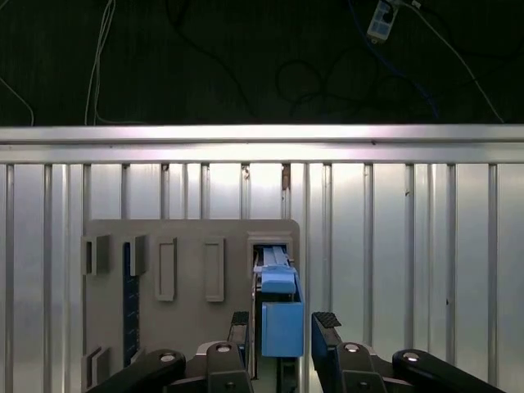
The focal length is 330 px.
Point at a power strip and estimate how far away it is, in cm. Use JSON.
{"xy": [379, 29], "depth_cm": 112.3}
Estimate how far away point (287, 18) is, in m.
1.14
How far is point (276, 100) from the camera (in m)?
1.14
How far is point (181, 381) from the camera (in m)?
0.11
